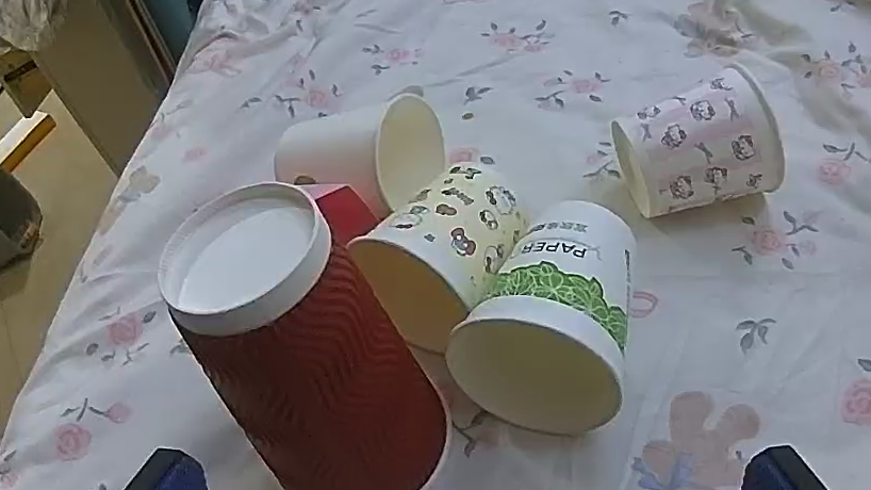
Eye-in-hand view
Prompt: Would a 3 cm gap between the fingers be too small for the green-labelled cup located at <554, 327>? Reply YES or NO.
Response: YES.

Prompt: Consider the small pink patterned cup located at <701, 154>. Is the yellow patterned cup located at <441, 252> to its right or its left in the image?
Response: left

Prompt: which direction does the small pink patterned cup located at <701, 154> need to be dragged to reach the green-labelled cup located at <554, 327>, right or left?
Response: left

